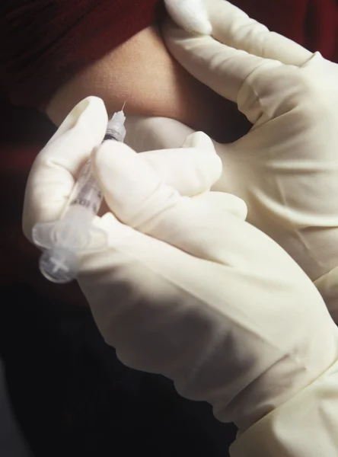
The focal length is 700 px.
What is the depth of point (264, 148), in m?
0.415
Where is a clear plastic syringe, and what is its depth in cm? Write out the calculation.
Location: (76, 221)
Edge pixels: (50, 280), (122, 110)
Size in the image = √((122 − 50)² + (280 − 110)²) = 185 px
Physical size ≈ 7.8 cm
Distance = focal length × physical size ÷ size in the image = 700 × 7.8 ÷ 185 = 29.5 cm
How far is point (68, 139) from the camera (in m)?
0.328
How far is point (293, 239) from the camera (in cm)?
39.9
